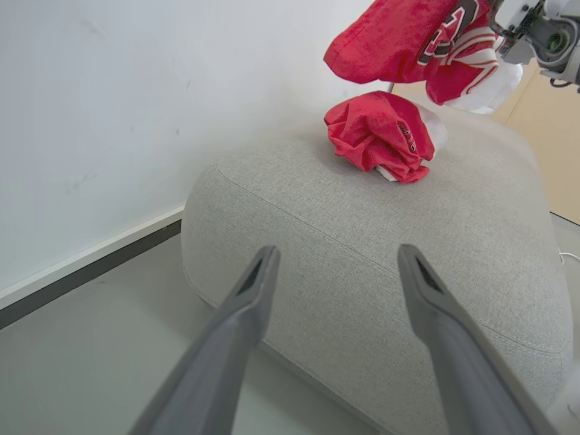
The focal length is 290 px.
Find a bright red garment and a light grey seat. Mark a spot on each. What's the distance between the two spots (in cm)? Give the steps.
Bright red garment: at (377, 132), depth ≈ 38.5 cm
Light grey seat: at (284, 195), depth ≈ 37.9 cm
Offset across the image ≈ 14.8 cm
Depth offset = 38.5 − 37.9 = 0.6 cm
Straight-line distance = √(offset across the image² + depth offset²) = √(14.8² + 0.6²) = 14.8 cm
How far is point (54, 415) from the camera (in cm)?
39.0
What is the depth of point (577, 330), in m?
0.833
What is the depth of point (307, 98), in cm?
93.7
